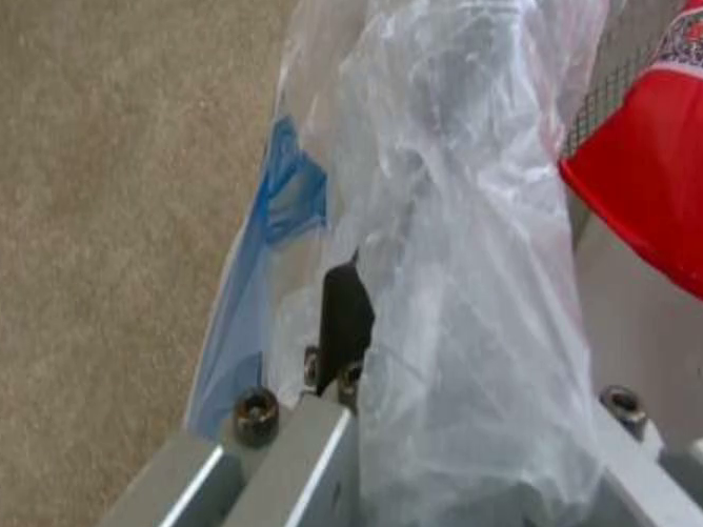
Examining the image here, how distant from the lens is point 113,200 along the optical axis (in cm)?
44.7

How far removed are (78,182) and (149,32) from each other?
0.148m

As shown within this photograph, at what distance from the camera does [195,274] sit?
42.9 cm

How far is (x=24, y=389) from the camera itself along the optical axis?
0.382 metres

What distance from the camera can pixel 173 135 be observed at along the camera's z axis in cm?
47.9

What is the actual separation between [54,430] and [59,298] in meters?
0.081

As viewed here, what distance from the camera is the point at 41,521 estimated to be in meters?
0.352

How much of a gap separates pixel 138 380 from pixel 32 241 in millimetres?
135

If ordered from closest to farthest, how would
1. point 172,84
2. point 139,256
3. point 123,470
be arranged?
point 123,470, point 139,256, point 172,84

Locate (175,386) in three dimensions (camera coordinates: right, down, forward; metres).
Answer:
(-0.134, 0.070, 0.394)

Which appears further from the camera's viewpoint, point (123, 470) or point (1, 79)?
point (1, 79)

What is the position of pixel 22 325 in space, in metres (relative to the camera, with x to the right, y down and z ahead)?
(-0.256, 0.036, 0.399)

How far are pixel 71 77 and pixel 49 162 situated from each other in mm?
77

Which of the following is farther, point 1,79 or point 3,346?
point 1,79

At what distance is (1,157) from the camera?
45.3 cm

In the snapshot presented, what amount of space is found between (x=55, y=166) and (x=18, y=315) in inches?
4.26

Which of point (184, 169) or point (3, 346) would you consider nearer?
point (3, 346)

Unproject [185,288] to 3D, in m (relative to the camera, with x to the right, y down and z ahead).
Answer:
(-0.136, 0.015, 0.423)

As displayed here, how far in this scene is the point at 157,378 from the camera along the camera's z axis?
39.5 cm

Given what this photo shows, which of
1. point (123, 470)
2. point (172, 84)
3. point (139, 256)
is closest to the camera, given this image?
point (123, 470)

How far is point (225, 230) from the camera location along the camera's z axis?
1.467 ft

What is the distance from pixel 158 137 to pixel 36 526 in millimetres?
259

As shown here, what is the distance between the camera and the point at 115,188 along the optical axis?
452mm
